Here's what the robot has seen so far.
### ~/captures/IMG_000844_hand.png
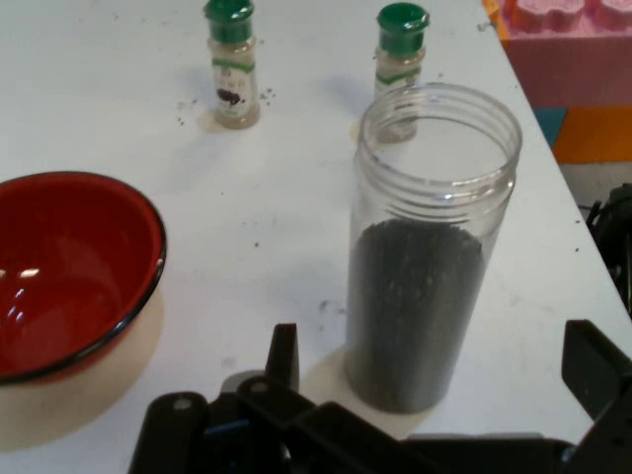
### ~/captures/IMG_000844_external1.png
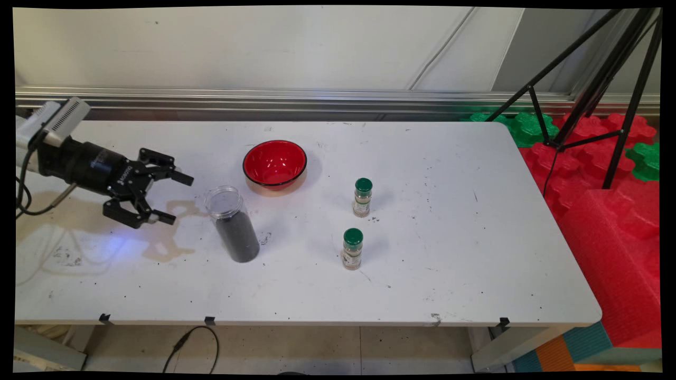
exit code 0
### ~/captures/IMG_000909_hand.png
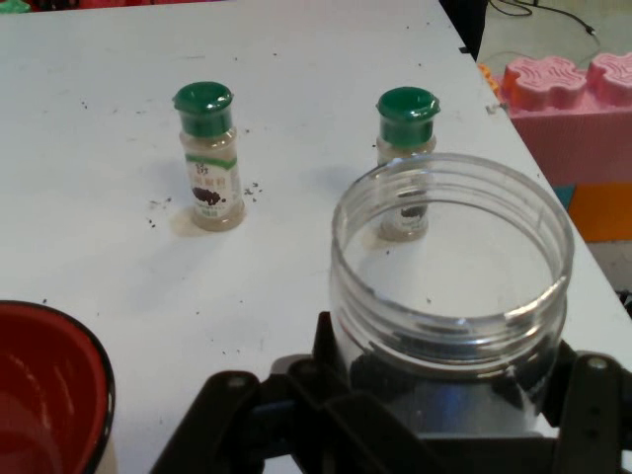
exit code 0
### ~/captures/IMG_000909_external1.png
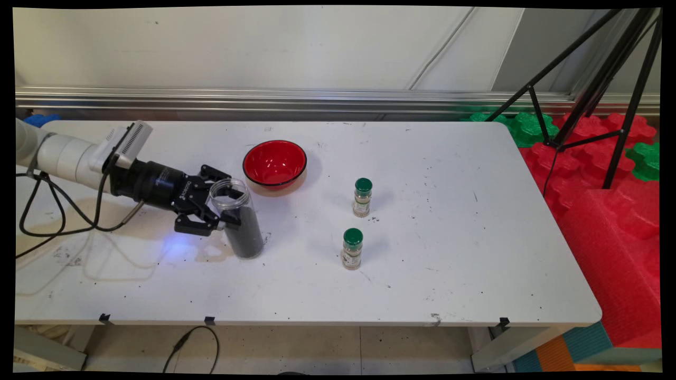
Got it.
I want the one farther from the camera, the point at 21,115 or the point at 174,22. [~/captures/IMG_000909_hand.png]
The point at 174,22 is more distant.
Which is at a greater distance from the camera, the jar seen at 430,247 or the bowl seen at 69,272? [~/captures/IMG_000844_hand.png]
The bowl, I'd say.
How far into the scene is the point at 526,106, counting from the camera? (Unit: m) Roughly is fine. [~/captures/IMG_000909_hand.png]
That's 1.01 m.
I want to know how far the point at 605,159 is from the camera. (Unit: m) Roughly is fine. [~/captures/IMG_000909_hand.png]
1.07 m or so.
